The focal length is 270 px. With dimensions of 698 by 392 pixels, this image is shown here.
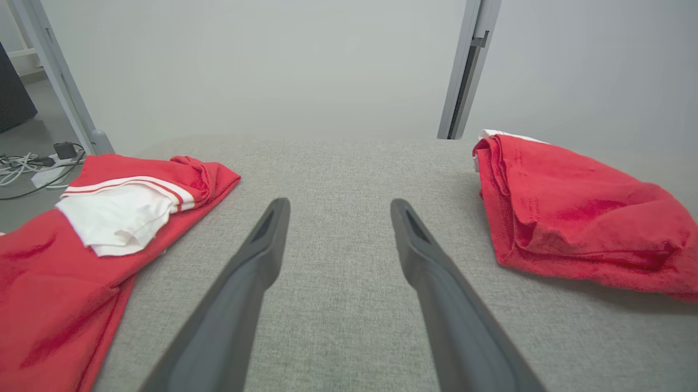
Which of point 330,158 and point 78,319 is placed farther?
point 330,158

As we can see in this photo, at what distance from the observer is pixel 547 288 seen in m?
0.189

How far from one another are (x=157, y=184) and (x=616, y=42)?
923 mm

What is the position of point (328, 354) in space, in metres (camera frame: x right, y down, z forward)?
(-0.012, 0.099, 0.157)

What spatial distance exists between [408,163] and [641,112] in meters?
0.778

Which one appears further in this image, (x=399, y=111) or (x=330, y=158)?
(x=399, y=111)

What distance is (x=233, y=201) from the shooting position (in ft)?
0.892

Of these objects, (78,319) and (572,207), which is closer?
(78,319)

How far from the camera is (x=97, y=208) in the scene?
0.675 ft

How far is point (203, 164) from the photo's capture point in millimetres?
278

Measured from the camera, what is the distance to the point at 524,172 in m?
0.221

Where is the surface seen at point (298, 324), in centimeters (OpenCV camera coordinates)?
(-3.2, 8.8, 17.1)

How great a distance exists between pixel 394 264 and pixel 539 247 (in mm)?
102

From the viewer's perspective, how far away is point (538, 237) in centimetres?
17.7

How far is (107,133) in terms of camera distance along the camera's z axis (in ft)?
2.552

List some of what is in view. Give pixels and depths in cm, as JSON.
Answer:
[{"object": "garment", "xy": [567, 209], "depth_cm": 19.4}]

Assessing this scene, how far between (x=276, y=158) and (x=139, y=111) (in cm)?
64.0

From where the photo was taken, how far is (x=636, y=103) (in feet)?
2.116
